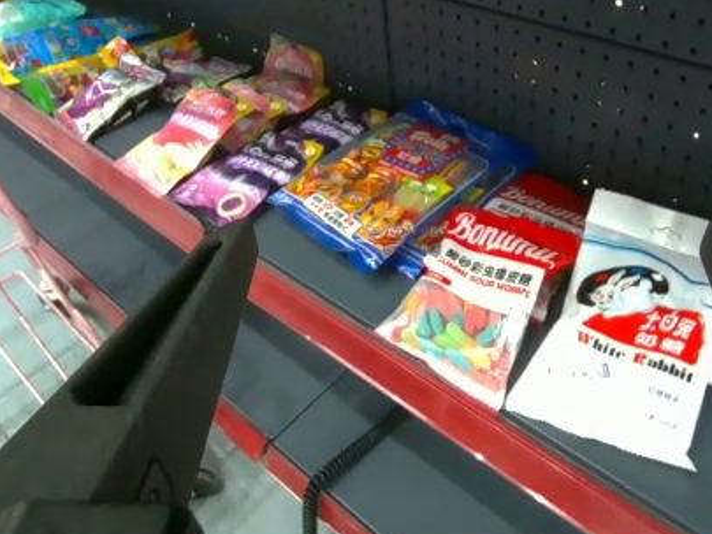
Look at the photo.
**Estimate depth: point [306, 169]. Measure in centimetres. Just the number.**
67.8

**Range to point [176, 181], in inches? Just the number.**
27.5

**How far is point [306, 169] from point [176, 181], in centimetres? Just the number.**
15.2

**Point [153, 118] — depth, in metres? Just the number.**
0.827

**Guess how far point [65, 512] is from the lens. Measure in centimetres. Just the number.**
6.9

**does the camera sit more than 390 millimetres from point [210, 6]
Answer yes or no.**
yes

